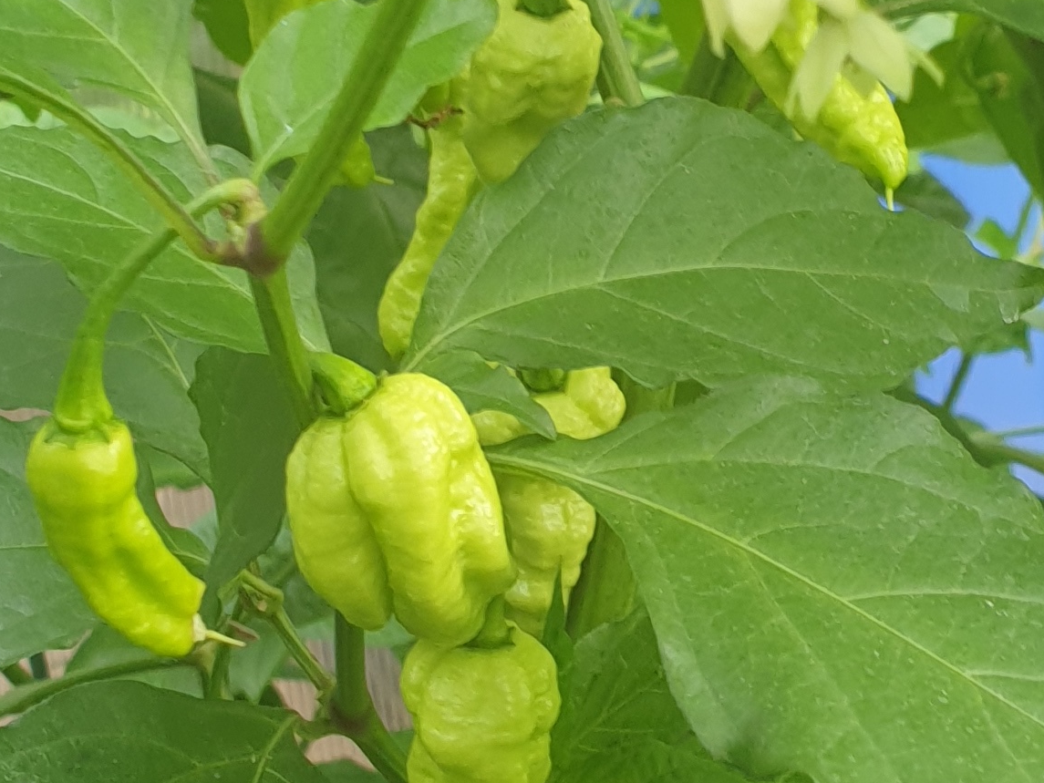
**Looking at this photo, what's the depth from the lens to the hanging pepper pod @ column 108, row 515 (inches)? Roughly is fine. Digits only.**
15

